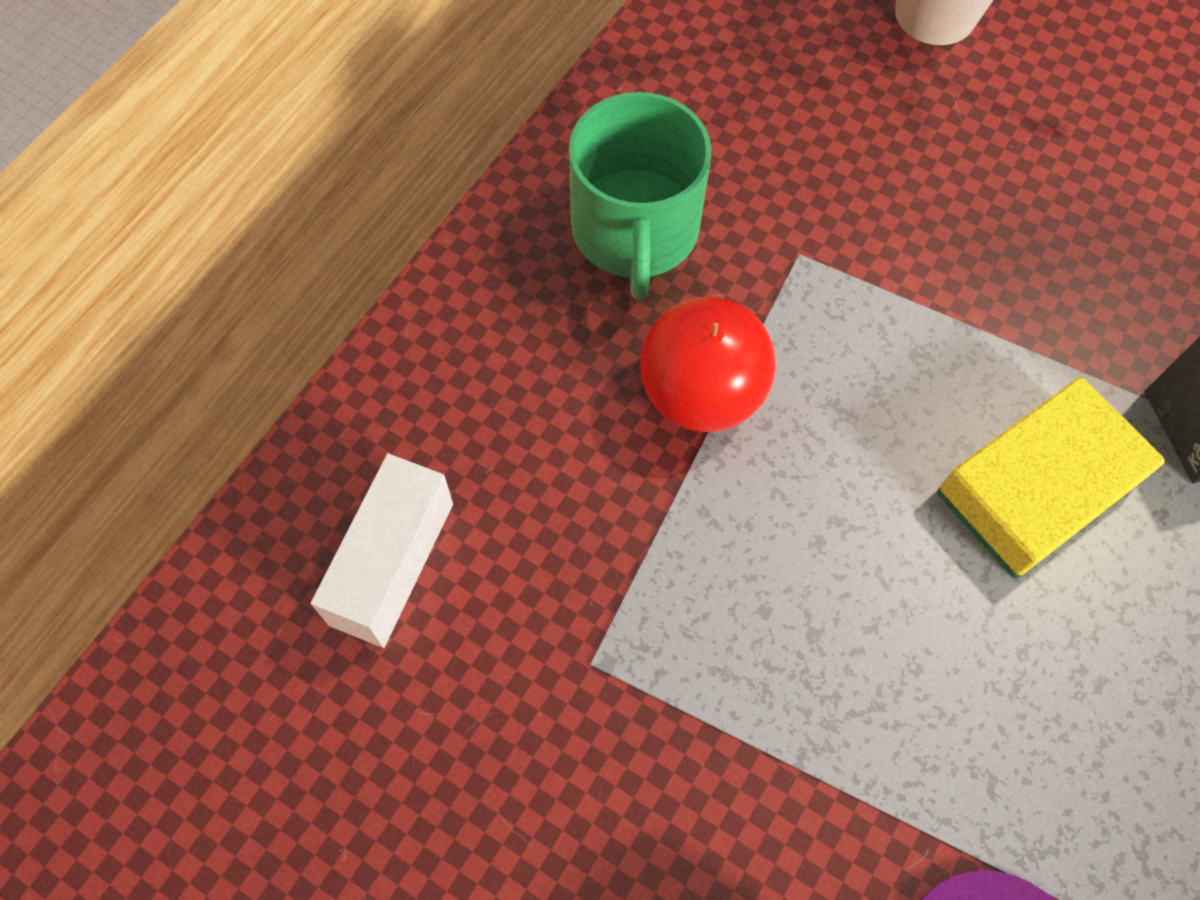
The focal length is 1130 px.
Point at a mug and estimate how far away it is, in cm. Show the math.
Location: (638, 168)
Edge pixels: (620, 275), (649, 93)
Span in pixels = sqrt((649 - 620)**2 + (275 - 93)**2) = 184 px
Real span ~ 11.1 cm
Distance = focal length * real span / span in pixels = 1130 * 11.1 / 184 = 68.2 cm
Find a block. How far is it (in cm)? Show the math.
Location: (384, 551)
Edge pixels: (344, 631), (423, 467)
Span in pixels = sqrt((423 - 344)**2 + (631 - 467)**2) = 182 px
Real span ~ 9.7 cm
Distance = focal length * real span / span in pixels = 1130 * 9.7 / 182 = 60.2 cm
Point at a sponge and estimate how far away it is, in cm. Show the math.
Location: (1048, 476)
Edge pixels: (973, 533), (1122, 417)
Span in pixels = sqrt((1122 - 973)**2 + (533 - 417)**2) = 189 px
Real span ~ 10.8 cm
Distance = focal length * real span / span in pixels = 1130 * 10.8 / 189 = 64.6 cm
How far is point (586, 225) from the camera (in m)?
0.693
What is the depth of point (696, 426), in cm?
64.2
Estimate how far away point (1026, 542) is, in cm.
61.4
